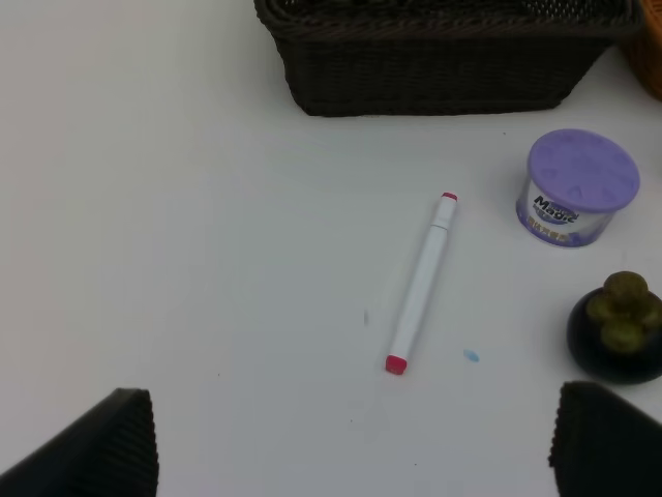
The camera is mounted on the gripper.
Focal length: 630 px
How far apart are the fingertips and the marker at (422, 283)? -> 42.8 centimeters
